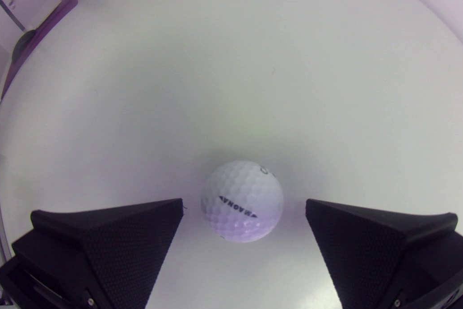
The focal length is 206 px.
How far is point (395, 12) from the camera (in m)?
0.180
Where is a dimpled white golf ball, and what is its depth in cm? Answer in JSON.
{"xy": [242, 201], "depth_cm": 9.5}
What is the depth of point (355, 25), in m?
0.168
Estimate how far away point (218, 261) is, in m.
0.118
